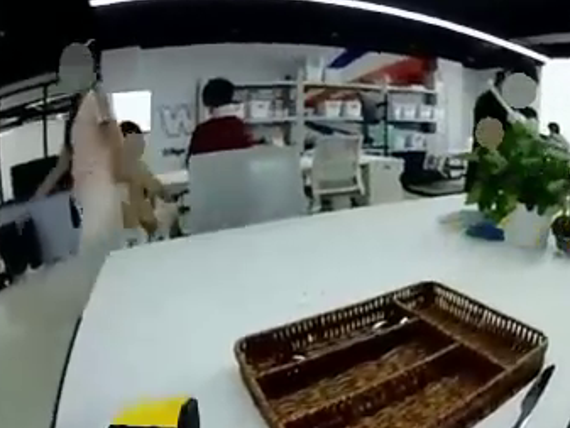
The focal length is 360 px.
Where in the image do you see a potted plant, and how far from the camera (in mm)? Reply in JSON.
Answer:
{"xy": [521, 176], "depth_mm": 699}

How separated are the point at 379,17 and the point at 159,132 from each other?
351.2cm

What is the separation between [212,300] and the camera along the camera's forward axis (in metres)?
0.696

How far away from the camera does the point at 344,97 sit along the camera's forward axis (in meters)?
5.293

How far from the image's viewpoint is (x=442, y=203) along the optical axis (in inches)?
52.53

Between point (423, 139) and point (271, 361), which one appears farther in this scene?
point (423, 139)

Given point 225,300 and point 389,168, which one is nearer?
point 225,300

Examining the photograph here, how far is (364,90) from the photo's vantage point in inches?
206.32

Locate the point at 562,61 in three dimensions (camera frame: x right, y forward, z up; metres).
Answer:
(3.889, 3.771, 2.427)

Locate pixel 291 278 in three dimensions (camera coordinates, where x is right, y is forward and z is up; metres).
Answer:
(0.012, 0.763, -0.137)

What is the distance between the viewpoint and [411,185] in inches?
81.84

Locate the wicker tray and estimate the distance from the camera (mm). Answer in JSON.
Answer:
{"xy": [389, 378], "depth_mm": 352}

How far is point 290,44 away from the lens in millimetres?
5176

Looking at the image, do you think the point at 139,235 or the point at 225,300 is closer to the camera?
the point at 225,300

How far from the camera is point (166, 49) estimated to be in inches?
186.97

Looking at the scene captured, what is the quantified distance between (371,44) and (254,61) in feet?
6.113

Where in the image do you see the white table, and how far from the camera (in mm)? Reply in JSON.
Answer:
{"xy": [349, 254], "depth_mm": 876}

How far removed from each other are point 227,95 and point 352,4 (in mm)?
2116

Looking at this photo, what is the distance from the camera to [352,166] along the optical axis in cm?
312.8

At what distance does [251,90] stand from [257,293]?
4.861 meters
